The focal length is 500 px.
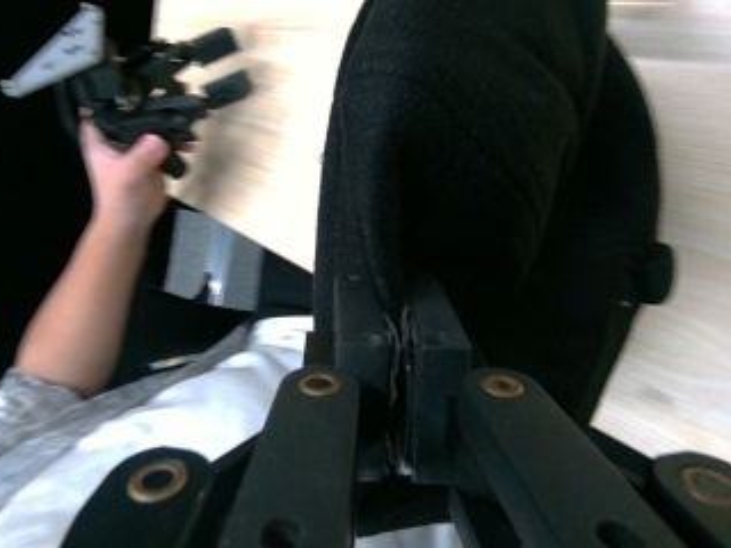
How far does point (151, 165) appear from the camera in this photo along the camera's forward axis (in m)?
0.42

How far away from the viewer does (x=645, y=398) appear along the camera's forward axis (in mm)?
272

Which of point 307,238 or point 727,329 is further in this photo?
point 307,238

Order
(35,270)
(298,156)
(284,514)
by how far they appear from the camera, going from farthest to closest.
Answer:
(35,270) → (298,156) → (284,514)

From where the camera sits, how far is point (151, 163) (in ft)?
1.38

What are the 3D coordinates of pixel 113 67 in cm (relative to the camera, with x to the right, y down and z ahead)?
(-20.3, -16.7, 38.7)

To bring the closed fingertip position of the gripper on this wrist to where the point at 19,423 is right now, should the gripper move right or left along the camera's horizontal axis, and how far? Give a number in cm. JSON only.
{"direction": "left", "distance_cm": 31.5}

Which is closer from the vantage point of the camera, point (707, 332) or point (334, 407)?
point (334, 407)

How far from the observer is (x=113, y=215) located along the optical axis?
0.44 m

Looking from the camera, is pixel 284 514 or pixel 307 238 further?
pixel 307 238

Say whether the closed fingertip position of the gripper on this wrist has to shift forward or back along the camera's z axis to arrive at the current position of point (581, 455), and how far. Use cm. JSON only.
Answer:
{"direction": "back", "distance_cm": 5.2}

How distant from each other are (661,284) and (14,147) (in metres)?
1.17

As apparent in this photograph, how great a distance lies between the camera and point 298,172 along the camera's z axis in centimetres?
43.1

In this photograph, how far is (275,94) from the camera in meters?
0.45

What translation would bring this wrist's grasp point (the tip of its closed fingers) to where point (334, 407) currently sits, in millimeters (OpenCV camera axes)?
(-7, 12, -44)

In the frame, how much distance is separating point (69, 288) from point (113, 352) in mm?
79

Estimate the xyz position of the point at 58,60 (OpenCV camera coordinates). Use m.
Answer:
(-0.238, -0.166, 0.370)

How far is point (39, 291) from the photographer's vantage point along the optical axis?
3.742 ft

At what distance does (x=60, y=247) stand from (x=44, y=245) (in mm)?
35

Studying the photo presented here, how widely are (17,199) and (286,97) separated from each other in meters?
0.90

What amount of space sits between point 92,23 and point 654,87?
1.292 ft

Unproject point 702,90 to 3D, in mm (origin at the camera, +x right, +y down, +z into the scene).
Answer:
(160, -87, 243)

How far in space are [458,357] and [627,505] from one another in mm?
31

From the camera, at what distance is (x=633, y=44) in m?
0.26

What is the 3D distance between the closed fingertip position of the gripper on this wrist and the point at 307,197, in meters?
0.33

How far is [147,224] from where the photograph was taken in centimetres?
46.8

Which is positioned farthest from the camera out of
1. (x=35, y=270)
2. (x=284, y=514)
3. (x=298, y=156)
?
(x=35, y=270)
